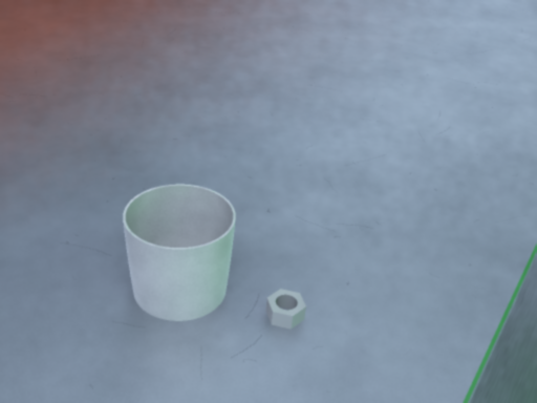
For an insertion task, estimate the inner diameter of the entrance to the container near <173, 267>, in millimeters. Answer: 57
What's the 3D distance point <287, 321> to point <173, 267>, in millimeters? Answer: 71
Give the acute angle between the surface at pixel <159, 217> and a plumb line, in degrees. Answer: 3
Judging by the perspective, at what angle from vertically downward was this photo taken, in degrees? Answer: 56
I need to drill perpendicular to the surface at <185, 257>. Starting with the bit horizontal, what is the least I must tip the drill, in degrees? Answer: 2
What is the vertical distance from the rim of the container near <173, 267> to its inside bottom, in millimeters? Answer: 49
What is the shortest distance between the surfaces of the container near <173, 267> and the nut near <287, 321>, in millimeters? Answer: 25
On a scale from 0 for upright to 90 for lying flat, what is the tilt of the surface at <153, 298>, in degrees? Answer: 5
